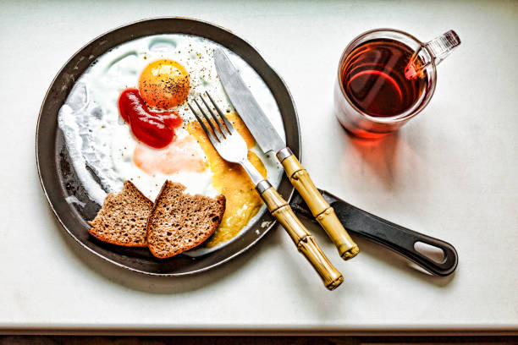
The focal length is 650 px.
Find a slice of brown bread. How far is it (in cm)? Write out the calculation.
Location: (181, 220)
Opposite edges: (148, 243), (220, 194)
Span in pixels = sqrt((220 - 148)^2 + (243 - 194)^2) = 87 px
True span ≈ 7.7 cm
Distance = focal length * true span / span in pixels = 650 * 7.7 / 87 = 57.5 cm
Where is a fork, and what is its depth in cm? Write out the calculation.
Location: (264, 187)
Opposite edges: (195, 99), (337, 287)
Span in pixels = sqrt((337 - 195)^2 + (287 - 99)^2) = 236 px
True span ≈ 20.3 cm
Distance = focal length * true span / span in pixels = 650 * 20.3 / 236 = 55.9 cm
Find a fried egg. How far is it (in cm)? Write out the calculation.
Location: (189, 145)
Opposite edges: (77, 81), (277, 184)
Span in pixels = sqrt((277 - 77)^2 + (184 - 81)^2) = 225 px
True span ≈ 20.6 cm
Distance = focal length * true span / span in pixels = 650 * 20.6 / 225 = 59.5 cm
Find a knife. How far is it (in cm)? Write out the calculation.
Location: (282, 153)
Opposite edges: (214, 50), (353, 256)
Span in pixels = sqrt((353 - 214)^2 + (256 - 50)^2) = 249 px
True span ≈ 22.3 cm
Distance = focal length * true span / span in pixels = 650 * 22.3 / 249 = 58.2 cm
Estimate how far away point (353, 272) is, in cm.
59.0
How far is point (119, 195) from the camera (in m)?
0.581
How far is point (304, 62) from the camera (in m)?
0.623
